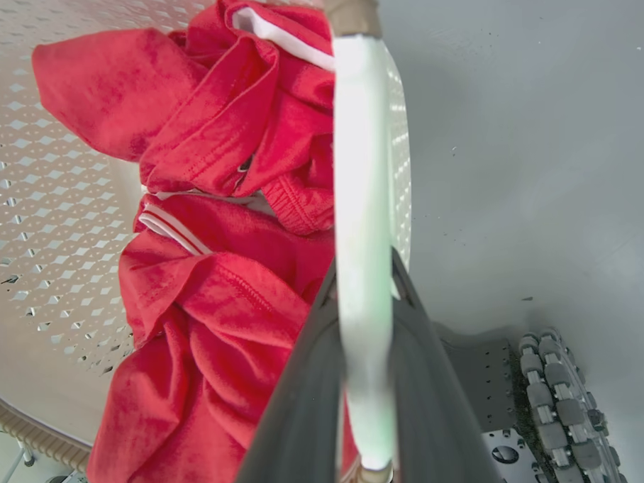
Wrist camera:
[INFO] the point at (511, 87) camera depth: 0.34 meters
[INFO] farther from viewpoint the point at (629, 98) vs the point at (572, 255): the point at (572, 255)
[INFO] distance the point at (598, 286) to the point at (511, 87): 0.25 meters
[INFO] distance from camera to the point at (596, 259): 0.36 meters
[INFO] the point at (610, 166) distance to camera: 0.33 meters
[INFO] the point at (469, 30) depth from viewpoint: 0.34 meters
